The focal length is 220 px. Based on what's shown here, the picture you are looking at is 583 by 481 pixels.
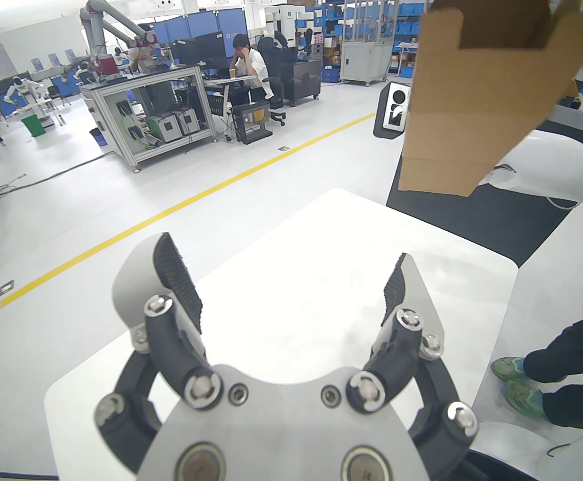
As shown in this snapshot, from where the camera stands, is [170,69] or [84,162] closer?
[170,69]

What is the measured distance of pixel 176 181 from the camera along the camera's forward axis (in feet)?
7.68

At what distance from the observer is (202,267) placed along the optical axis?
1.50 meters

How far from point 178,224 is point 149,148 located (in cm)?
144.6

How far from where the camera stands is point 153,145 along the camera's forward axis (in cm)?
259.6

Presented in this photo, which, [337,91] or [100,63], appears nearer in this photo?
[100,63]

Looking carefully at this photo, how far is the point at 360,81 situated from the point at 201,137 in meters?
4.83

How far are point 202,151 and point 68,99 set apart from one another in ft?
24.84

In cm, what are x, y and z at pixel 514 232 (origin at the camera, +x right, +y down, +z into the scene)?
(105.7, -4.8, 92.6)

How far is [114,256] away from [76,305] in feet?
1.38

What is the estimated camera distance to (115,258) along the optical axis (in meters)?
1.61

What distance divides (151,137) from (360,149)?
252.7 cm

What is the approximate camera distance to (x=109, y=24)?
2.15m

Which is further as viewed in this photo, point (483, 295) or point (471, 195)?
point (471, 195)

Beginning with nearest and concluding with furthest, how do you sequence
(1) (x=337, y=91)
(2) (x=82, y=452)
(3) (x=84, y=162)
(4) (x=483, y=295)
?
1. (2) (x=82, y=452)
2. (4) (x=483, y=295)
3. (3) (x=84, y=162)
4. (1) (x=337, y=91)

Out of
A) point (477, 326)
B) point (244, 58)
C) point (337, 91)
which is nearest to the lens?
point (477, 326)

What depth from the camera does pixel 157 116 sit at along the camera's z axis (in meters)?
2.57

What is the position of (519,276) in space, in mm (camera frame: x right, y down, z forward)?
(1447, 204, 1228)

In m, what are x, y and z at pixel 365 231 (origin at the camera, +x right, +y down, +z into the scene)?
(0.246, -0.034, 0.658)

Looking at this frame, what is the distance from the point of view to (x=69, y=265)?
1.59 meters

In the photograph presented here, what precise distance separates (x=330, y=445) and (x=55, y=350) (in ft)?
6.01

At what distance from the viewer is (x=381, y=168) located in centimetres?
226.2

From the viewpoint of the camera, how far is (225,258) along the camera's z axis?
5.018ft
